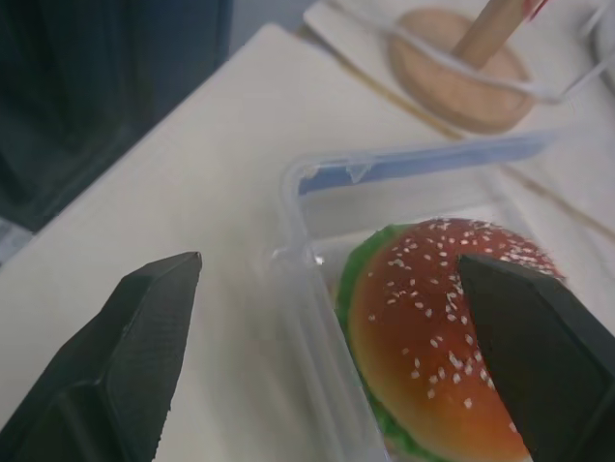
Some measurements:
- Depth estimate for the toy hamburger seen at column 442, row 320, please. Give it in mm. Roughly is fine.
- 119 mm.
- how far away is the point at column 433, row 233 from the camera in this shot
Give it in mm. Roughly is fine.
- 142 mm.
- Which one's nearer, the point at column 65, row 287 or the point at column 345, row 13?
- The point at column 65, row 287.
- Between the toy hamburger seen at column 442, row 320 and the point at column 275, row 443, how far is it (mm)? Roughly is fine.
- 88 mm.
